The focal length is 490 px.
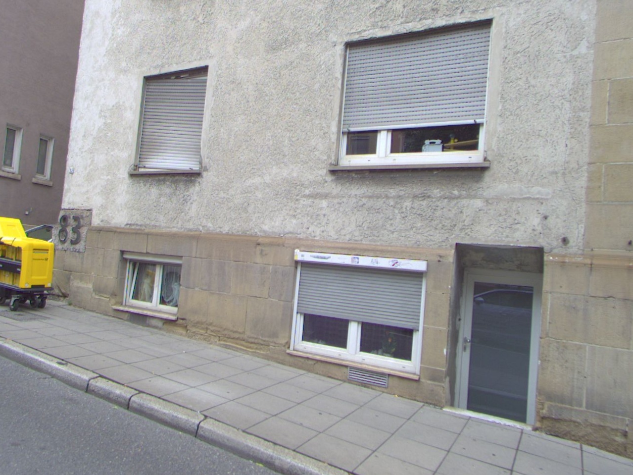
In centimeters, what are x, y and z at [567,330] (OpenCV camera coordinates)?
(253, 90, 518)

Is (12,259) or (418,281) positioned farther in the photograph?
(12,259)

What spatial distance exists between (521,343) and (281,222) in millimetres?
3387

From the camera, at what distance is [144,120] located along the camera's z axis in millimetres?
8422

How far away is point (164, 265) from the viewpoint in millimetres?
7947

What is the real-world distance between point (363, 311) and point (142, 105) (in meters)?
5.32

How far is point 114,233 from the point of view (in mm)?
8329

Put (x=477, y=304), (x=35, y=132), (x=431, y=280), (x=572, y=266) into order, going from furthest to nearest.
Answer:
(x=35, y=132), (x=477, y=304), (x=431, y=280), (x=572, y=266)

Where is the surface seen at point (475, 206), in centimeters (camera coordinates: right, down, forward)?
(180, -33, 574)

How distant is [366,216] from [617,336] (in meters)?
2.88

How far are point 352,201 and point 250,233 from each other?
5.40ft

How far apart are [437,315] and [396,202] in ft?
4.59

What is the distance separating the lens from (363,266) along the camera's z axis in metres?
6.19

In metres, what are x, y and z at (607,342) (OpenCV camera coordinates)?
(2.82, 0.98, 5.04)

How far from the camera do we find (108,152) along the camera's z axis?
8682 mm

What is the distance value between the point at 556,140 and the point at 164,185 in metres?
5.68

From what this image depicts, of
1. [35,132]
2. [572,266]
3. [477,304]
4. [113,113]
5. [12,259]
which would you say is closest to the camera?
[572,266]

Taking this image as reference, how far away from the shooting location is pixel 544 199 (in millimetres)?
5449

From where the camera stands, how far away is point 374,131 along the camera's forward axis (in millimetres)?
6523

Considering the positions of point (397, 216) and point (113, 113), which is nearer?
point (397, 216)

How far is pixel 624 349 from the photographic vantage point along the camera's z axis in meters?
4.98

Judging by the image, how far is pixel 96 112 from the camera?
8893mm

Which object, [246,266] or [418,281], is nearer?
[418,281]
